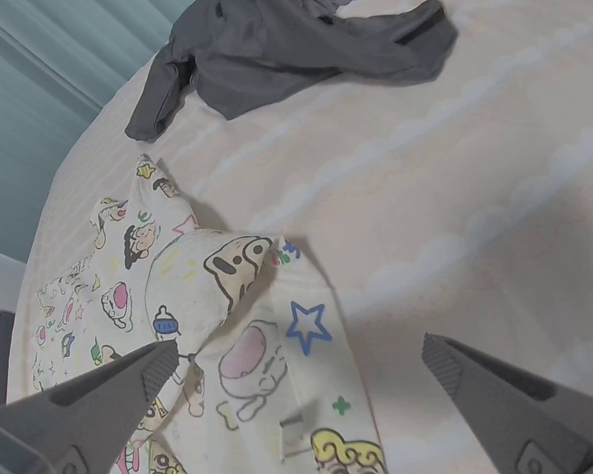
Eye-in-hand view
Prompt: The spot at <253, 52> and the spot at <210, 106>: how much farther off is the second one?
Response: 3.4 in

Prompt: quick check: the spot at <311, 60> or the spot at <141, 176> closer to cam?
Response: the spot at <311, 60>

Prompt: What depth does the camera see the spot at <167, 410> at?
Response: 5.9 in

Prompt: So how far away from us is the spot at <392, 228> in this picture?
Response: 5.3 in

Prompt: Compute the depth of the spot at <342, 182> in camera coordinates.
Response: 6.4 in

